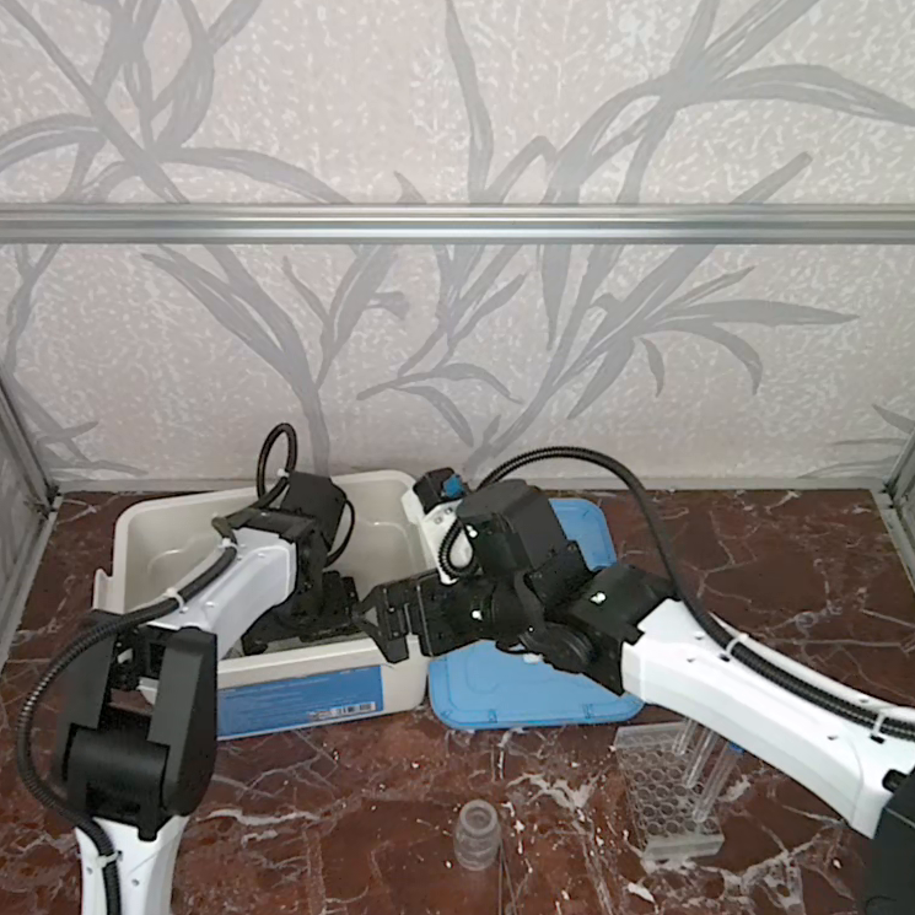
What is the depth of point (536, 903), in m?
0.88
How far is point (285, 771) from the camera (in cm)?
97.2
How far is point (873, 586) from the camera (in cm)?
113.9
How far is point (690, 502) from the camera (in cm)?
123.3
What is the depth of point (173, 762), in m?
0.59
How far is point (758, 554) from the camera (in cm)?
117.7
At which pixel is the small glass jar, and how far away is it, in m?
(477, 837), 0.848 m
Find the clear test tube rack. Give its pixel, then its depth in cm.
(677, 778), 93.8 cm
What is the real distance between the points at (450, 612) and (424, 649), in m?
0.04
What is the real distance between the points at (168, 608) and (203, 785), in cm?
12.5
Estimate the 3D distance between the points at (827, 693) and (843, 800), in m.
0.06
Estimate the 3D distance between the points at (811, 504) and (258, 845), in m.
0.85
